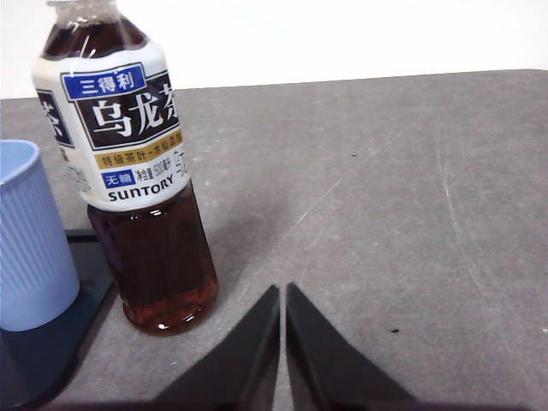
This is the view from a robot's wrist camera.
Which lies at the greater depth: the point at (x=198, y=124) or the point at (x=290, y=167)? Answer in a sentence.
The point at (x=198, y=124) is farther.
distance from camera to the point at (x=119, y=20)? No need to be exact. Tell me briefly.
About 0.17 m.
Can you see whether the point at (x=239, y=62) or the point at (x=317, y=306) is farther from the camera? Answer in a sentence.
The more distant is the point at (x=239, y=62).
